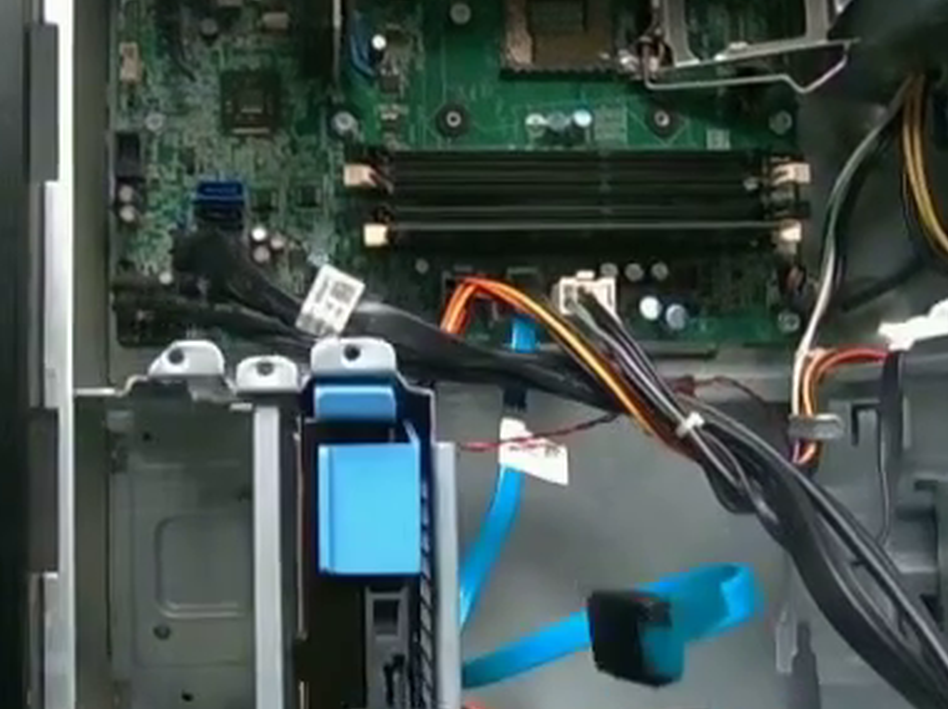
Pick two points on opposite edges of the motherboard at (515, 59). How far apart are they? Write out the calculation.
Real size ≈ 24.5 cm
Opposite edges: (113, 59), (829, 59)
Apparent size = 829 - 113 = 716 px
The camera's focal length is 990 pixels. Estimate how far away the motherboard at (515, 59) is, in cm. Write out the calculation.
Depth = focal length · real size / apparent size = 990 · 24.5 / 716 = 33.9 cm
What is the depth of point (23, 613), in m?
0.185
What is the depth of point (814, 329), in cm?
33.8
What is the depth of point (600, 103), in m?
0.351
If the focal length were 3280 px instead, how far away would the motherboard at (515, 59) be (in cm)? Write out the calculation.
Depth = focal length · real size / apparent size = 3280 · 24.5 / 716 = 112.2 cm
